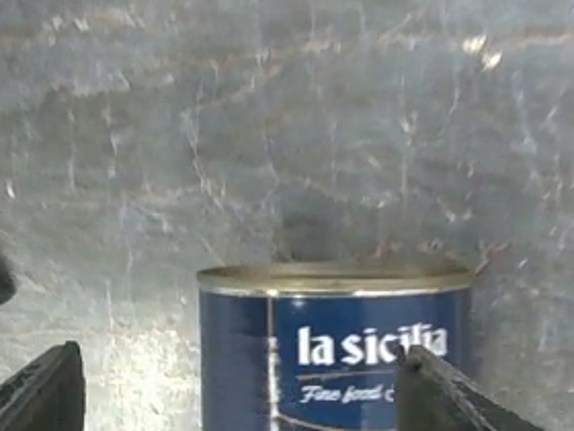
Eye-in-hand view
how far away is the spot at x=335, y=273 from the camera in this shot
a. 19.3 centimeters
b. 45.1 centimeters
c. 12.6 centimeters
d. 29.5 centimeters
a.

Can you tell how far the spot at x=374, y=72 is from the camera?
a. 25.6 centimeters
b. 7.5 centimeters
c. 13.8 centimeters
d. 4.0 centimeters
a.

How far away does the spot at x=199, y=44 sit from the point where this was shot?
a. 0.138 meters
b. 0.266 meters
b.

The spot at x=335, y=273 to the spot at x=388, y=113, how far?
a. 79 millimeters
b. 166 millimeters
a.

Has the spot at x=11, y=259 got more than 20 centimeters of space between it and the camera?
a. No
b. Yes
b.

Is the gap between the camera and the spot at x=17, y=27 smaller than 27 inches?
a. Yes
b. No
a.

